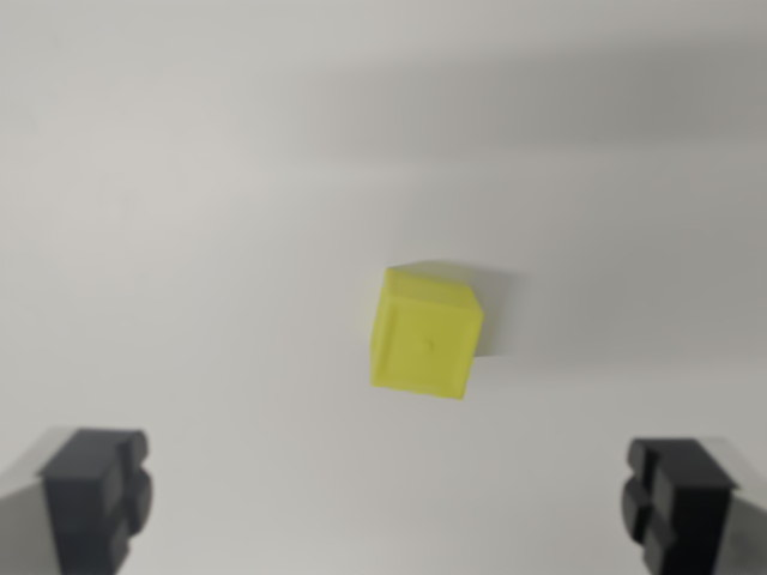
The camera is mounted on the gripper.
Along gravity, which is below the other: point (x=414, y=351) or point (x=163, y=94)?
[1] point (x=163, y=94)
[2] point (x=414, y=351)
1
